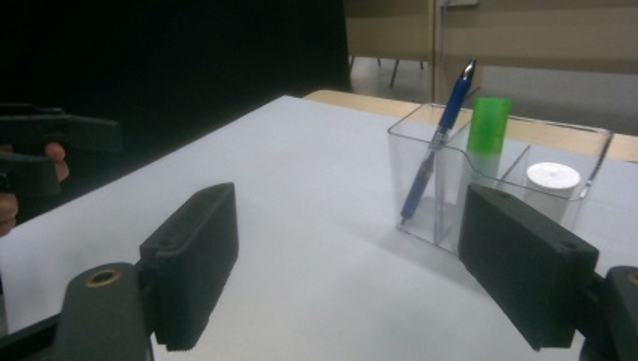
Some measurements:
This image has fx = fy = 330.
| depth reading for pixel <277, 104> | 63.7 cm |
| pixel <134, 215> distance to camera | 40.5 cm |
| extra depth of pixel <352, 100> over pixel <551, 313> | 57.7 cm |
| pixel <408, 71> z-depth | 262.3 cm |
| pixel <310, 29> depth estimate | 138.3 cm |
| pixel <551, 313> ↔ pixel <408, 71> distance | 279.3 cm |
